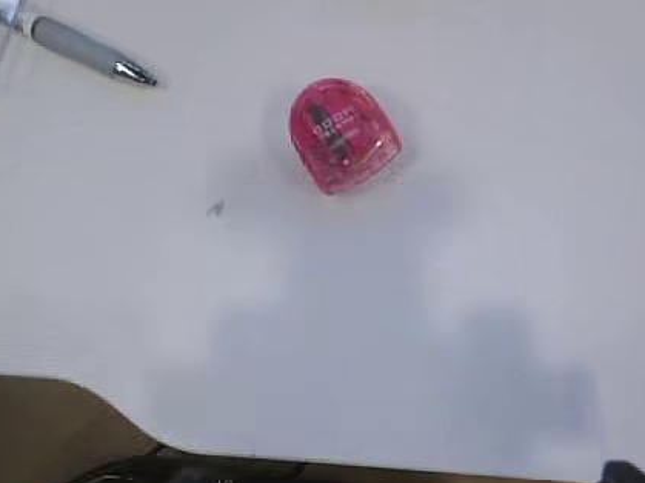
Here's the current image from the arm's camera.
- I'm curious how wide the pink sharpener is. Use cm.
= 3.7
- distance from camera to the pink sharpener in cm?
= 28.7
